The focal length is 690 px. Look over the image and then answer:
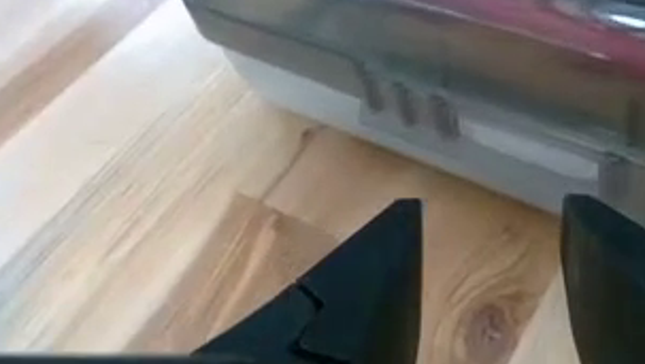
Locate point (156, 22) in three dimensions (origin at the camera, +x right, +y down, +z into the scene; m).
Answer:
(-0.059, -0.058, 0.257)

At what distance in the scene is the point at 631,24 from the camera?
10.4 cm

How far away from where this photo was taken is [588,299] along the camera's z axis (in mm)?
89

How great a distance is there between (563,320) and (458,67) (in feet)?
0.18

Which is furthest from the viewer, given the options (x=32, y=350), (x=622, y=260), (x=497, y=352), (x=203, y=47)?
(x=203, y=47)

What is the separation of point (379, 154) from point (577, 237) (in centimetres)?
9.2

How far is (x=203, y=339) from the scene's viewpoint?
0.17m

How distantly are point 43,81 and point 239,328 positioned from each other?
0.21 m

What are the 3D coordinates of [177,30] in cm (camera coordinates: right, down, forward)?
(-5.0, -5.4, 24.9)

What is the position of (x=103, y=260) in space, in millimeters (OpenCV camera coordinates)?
(-55, 19, 191)

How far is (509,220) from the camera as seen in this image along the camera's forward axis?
0.16 m

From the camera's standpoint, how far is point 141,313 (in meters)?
0.17

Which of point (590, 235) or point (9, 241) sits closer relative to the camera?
point (590, 235)

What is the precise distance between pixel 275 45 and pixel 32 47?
14.8 cm

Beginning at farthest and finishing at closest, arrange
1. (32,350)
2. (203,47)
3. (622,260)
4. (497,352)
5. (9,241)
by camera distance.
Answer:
(203,47) → (9,241) → (32,350) → (497,352) → (622,260)

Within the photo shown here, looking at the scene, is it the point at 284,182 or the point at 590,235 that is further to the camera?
the point at 284,182

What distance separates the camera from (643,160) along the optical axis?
0.372ft

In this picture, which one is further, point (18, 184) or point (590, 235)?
point (18, 184)

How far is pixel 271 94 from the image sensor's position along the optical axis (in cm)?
17.7

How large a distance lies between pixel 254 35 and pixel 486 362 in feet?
0.29

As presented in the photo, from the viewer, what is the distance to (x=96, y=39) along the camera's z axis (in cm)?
26.2

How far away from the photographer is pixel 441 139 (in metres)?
0.15

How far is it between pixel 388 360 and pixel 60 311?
0.13 m
